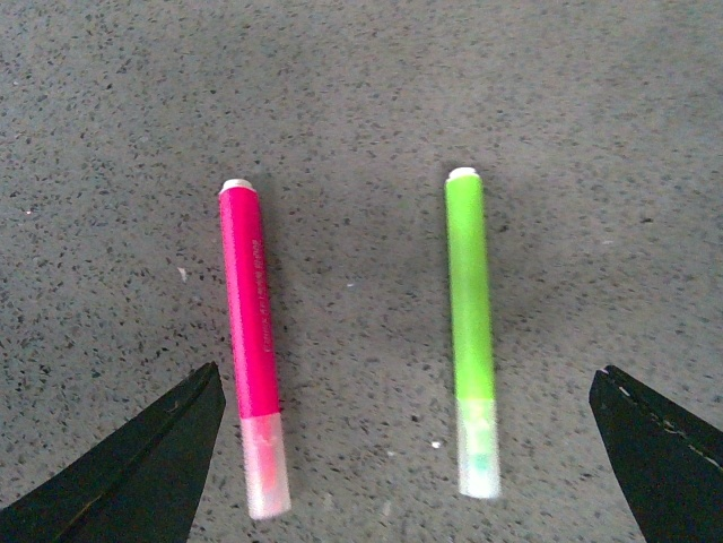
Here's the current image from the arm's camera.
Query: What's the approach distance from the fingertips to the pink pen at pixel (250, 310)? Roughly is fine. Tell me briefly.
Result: About 7 cm along the axis.
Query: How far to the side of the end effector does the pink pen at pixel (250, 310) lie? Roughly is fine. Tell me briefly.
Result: From here, 5 cm left.
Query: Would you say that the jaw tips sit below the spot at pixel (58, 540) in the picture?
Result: No.
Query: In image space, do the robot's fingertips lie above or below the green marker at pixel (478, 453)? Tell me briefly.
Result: In the photo, the robot's fingertips are above the green marker at pixel (478, 453).
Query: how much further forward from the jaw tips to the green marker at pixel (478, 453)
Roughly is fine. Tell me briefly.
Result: 4 cm more.
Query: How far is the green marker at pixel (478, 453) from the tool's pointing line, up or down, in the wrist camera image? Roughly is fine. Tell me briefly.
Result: Roughly 7 cm down.
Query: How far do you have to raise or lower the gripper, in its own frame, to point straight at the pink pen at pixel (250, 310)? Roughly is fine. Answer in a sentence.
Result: The gripper should go 3 cm down.
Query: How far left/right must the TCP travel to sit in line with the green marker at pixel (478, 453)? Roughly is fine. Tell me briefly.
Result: From here, 4 cm right.
